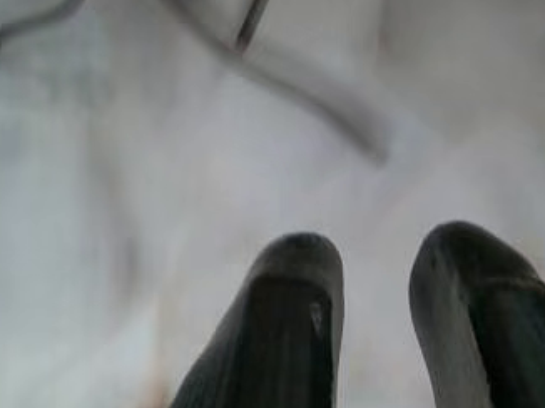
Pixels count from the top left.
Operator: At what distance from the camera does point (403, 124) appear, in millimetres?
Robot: 891
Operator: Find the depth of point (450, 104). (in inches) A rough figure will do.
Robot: 35
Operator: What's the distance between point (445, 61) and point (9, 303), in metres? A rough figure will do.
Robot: 0.65
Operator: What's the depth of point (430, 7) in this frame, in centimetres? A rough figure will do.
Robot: 97
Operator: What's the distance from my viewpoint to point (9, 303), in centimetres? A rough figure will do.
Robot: 86
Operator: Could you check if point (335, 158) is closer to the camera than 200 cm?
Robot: Yes
